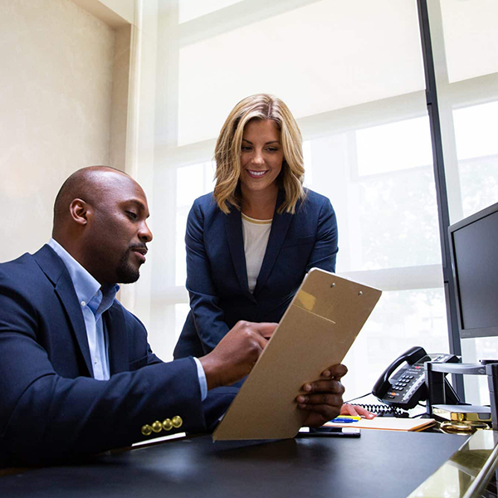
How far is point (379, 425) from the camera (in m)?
1.221
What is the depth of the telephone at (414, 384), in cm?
180.7
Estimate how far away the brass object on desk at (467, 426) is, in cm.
117.2
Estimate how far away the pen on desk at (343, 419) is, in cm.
128.6
